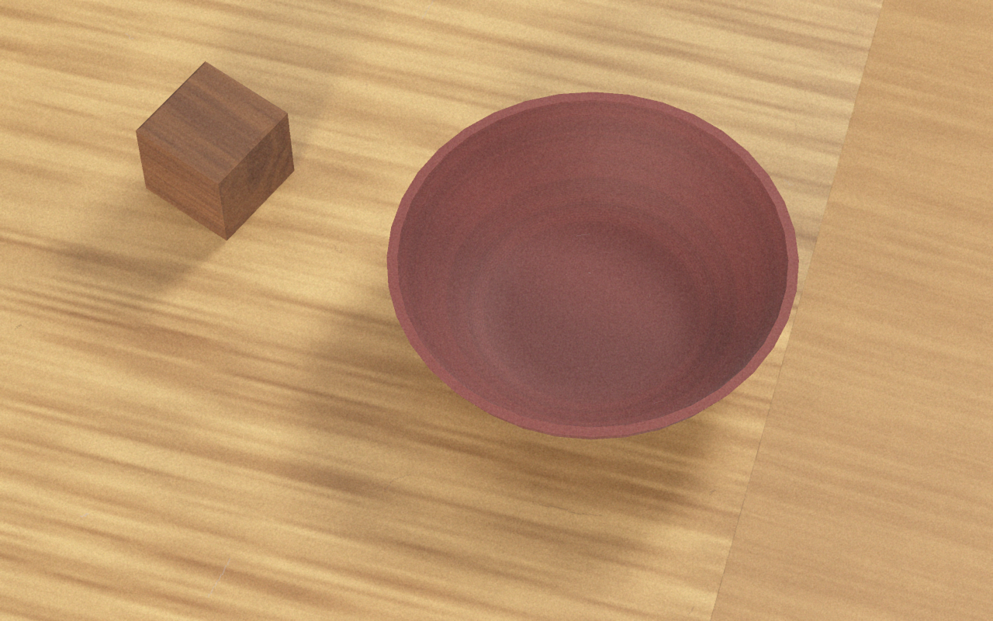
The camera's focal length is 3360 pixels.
By my estimate, the bowl at (x=593, y=265) is 98.7 centimeters from the camera.
The block at (x=216, y=150) is at a depth of 97.7 centimeters.
In camera coordinates, point (x=915, y=32) has a depth of 201.9 centimeters.
